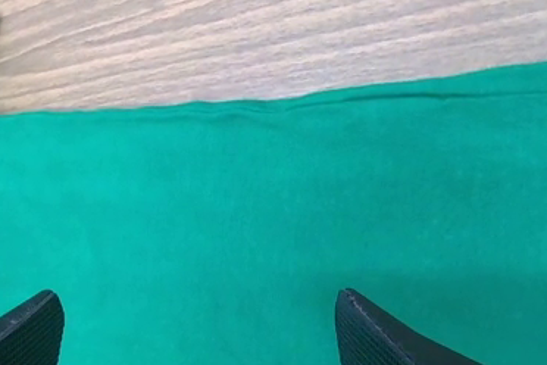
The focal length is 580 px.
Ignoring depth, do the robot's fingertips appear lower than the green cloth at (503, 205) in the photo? Yes
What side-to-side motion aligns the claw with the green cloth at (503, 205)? Right 102 mm
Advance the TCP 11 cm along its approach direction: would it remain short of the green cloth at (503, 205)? No
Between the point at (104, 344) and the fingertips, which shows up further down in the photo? The point at (104, 344)
